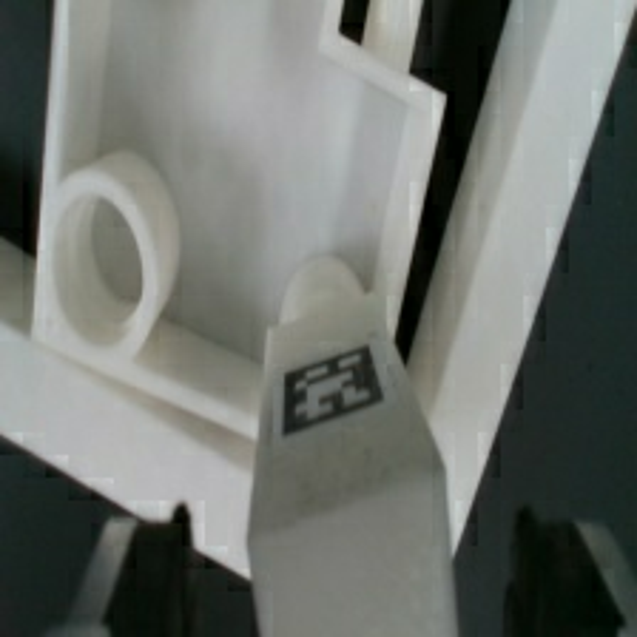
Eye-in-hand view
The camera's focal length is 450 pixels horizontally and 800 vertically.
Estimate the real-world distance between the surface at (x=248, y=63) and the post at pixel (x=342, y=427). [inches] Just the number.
3.5

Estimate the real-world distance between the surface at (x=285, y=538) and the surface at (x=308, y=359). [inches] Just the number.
1.6

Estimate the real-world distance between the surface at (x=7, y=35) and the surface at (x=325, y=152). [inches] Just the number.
4.0

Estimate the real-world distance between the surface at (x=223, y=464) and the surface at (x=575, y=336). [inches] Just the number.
5.1

